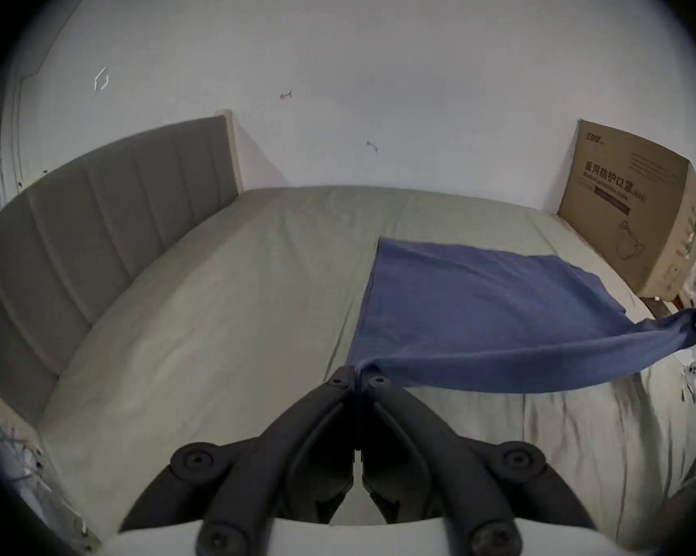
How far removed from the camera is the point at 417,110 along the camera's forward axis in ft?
2.187

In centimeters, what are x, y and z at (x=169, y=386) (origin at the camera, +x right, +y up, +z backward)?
(-25.2, -15.3, -23.7)

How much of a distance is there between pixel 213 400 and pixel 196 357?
8.0 centimetres

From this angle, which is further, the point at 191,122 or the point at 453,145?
the point at 453,145

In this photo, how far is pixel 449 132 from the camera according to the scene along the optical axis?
0.697m

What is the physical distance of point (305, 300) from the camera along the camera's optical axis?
372mm

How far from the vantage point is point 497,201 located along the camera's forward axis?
2.655ft

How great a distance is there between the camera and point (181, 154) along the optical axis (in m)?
0.533

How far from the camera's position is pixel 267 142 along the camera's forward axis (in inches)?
31.85

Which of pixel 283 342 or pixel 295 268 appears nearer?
pixel 283 342

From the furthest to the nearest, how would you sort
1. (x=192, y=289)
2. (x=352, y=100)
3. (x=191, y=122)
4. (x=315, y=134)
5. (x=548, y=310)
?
1. (x=315, y=134)
2. (x=352, y=100)
3. (x=191, y=122)
4. (x=192, y=289)
5. (x=548, y=310)

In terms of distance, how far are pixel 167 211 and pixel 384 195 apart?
716mm

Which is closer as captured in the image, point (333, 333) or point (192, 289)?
point (333, 333)

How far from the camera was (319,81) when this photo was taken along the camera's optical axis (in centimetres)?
63.9

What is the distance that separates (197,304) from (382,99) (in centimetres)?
85.4

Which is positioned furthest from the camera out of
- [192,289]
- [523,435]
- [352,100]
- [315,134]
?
[315,134]

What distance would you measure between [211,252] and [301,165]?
0.554m

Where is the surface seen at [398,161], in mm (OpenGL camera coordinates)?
(195, 451, -804)

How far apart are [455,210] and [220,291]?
2.312ft

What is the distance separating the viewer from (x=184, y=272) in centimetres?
44.7

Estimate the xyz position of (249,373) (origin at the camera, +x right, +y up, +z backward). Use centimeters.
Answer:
(-12.9, -12.4, -26.6)

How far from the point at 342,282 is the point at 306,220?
0.291 metres

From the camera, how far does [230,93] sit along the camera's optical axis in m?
0.669
